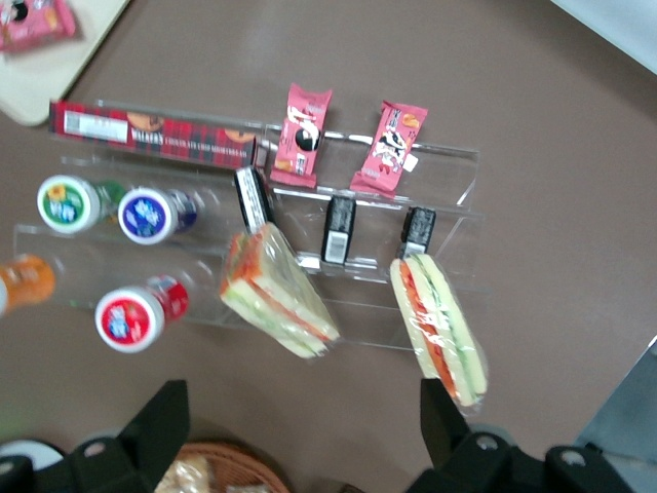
Estimate where the sandwich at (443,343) is relative to the camera in 3D, returning x, y, z in cm with axes x forward, y left, z up.
=> (34.7, -9.7, -8.5)
xyz of the pink snack pack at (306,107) relative to the camera, in cm, axes x forward, y left, z up.
=> (48.2, 3.2, 17.1)
